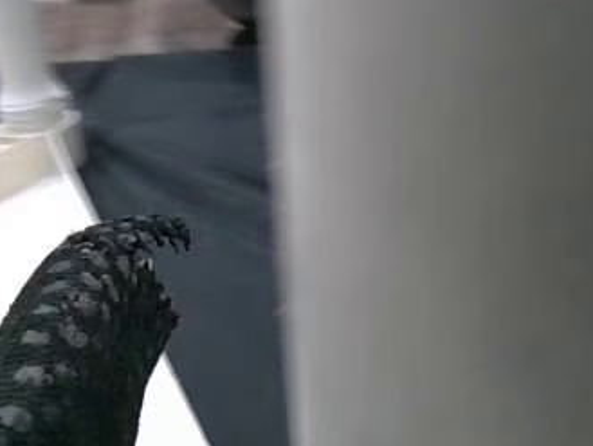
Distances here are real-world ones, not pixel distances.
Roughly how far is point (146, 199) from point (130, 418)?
0.347 meters

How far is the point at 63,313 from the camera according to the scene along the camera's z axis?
2.93 inches

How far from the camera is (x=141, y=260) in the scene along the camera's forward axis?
93mm

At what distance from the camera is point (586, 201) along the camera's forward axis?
2.17 inches

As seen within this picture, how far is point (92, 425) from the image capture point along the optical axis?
2.59 inches

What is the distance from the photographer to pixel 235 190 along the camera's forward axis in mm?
423

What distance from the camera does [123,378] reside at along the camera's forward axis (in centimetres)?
7.6

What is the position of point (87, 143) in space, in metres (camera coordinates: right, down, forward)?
(-0.143, -0.055, 0.494)

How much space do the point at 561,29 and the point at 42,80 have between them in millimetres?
421

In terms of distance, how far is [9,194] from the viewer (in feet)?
1.354

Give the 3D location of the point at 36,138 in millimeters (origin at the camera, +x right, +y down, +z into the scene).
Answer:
(-154, -51, 428)

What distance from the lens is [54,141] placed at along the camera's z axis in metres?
0.432

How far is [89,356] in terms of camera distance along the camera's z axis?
0.234 ft

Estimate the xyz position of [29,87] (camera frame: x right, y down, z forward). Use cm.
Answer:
(-15.8, -8.1, 42.6)

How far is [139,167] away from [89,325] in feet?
1.280
